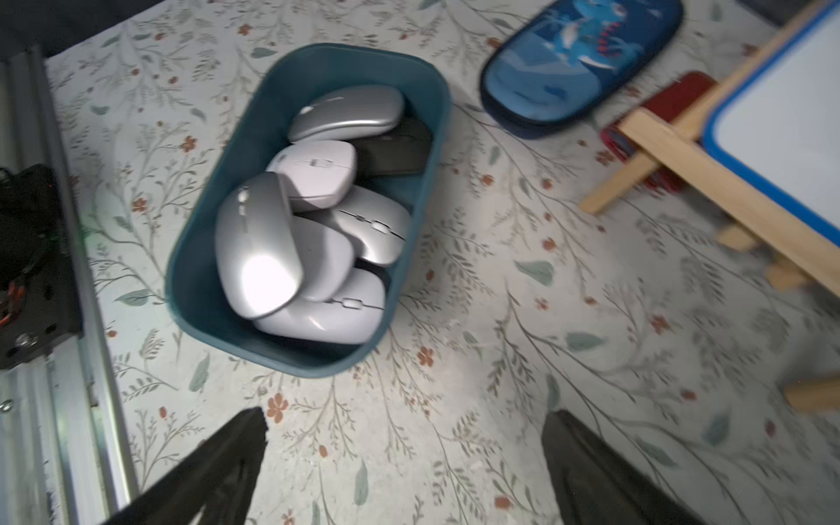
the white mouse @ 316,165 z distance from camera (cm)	23.3
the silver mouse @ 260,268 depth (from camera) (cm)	19.6
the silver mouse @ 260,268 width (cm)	5.8
